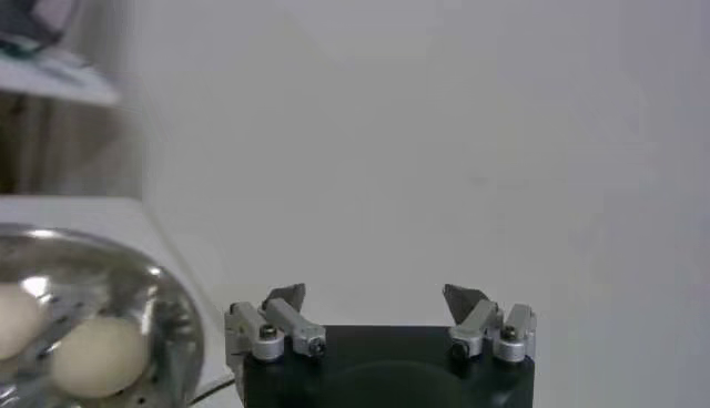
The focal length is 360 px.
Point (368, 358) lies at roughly 14.2 cm from the camera.
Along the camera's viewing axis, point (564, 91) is 32.3 cm out.
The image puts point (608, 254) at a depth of 30.2 cm.
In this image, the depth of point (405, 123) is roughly 42.5 cm.
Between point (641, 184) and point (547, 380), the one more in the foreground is point (641, 184).
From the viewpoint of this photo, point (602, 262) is 30.5 cm away.
